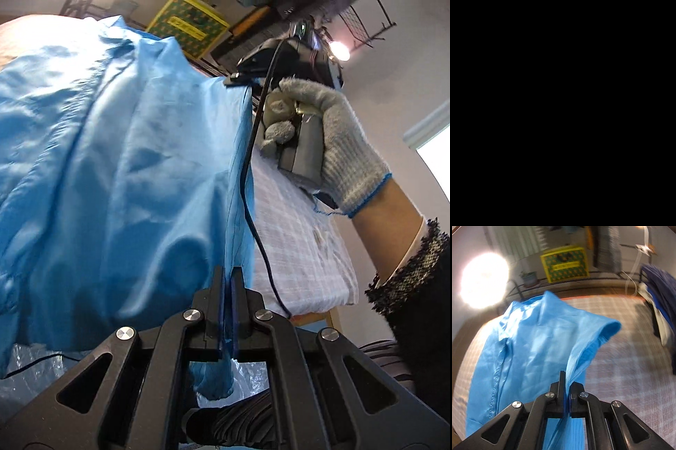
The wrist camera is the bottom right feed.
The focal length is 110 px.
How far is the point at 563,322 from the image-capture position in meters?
0.295

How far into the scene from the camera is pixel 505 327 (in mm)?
367

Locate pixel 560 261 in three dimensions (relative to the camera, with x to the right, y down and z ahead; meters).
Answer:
(-0.030, -0.592, 0.657)

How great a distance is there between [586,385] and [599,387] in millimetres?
26

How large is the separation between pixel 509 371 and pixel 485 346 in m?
0.197

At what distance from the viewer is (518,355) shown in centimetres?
25.5

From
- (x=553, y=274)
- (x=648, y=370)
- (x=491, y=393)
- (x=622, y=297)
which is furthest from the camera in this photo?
(x=553, y=274)

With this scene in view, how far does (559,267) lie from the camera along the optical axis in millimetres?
699

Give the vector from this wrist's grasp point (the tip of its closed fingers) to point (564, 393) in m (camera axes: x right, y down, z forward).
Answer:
(-0.001, 0.000, -0.046)

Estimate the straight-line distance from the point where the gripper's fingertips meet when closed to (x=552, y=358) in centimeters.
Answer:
11.2

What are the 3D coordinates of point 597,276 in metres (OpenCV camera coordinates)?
(0.279, -0.531, 0.764)

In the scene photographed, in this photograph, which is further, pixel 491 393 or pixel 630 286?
pixel 630 286

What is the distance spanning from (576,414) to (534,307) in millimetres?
358

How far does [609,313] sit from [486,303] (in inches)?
24.59

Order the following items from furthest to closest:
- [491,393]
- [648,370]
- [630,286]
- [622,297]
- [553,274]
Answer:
[630,286], [553,274], [622,297], [491,393], [648,370]

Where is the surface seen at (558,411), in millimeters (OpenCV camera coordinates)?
(-4, 51, 61)

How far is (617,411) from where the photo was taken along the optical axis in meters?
0.051

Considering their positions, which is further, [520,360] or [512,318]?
[512,318]

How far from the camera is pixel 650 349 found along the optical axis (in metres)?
0.192

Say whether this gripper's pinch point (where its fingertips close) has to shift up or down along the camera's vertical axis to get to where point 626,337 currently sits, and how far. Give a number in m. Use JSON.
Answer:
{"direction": "up", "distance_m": 0.050}

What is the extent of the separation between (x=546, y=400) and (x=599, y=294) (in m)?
1.074

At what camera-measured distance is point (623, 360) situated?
7.68 inches

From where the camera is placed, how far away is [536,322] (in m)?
0.324

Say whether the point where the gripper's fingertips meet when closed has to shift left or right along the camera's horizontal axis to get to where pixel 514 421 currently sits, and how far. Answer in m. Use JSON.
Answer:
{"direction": "left", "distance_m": 0.031}

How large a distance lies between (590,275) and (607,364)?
839 millimetres

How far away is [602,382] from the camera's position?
178 mm

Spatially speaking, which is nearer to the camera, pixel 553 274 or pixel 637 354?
pixel 637 354
